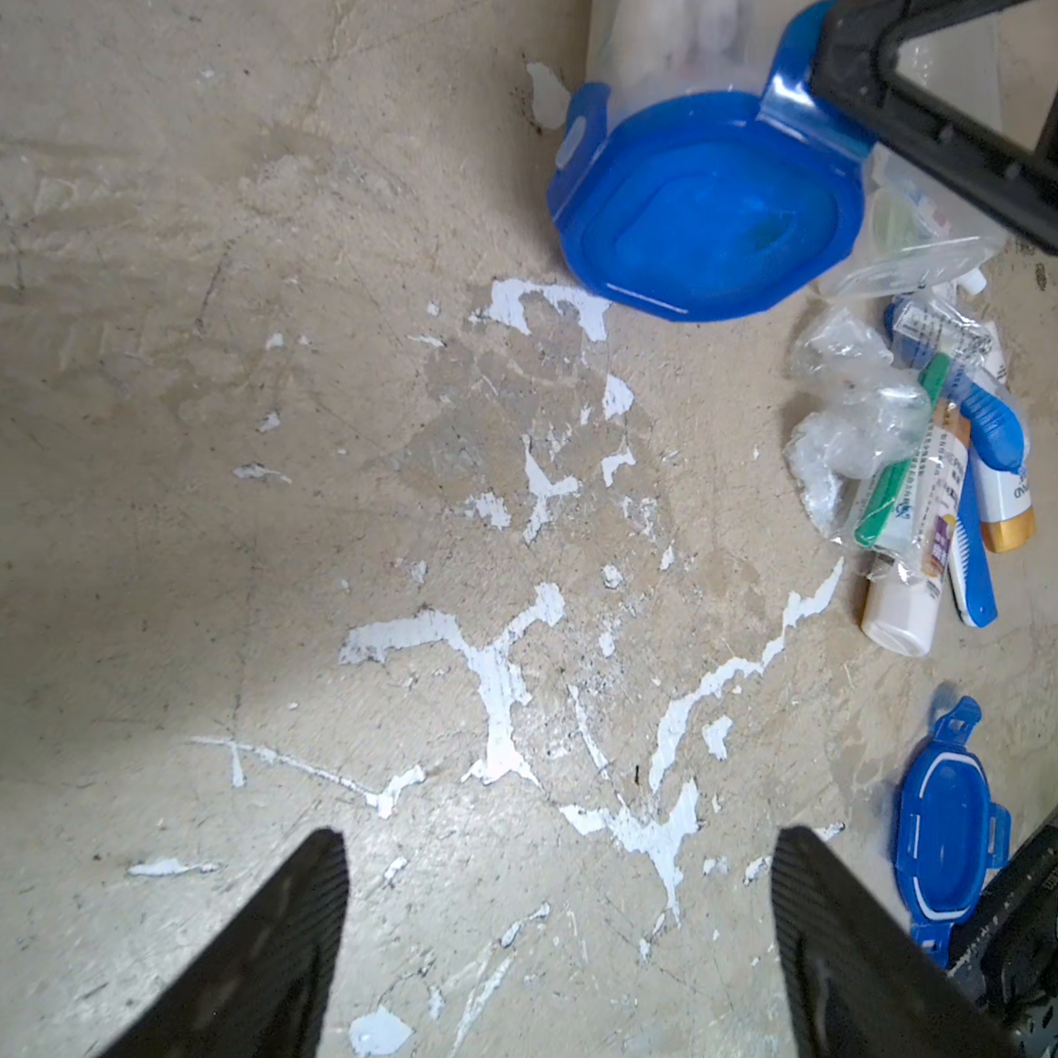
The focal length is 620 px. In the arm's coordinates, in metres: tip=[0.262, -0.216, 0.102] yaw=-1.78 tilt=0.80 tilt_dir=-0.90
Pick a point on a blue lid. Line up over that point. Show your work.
Blue lid: pixel (705, 205)
Going straight down, the gripper lands at: (389, 745)
Gap right in the image ≈ 0.063 m
Gap up in the image ≈ 0.138 m
Image right, in the arm's axes = (cos(yaw), sin(yaw)) = (cos(-1.78), sin(-1.78)) = (-0.208, -0.978)
Image up, in the arm's axes = (-sin(yaw), cos(yaw)) = (0.978, -0.208)
Move = gap right * image right + gap up * image up = 0.063 * (-0.208, -0.978) + 0.138 * (0.978, -0.208) = (0.122, -0.090) m
New position = tip + move = (0.262, -0.216) + (0.122, -0.090) = (0.384, -0.306) m
Distance to move = sqrt(0.122^2 + (-0.090)^2) = 0.152 m
Already lined up (within 0.02 m)? 0.152 >= 0.02, so no
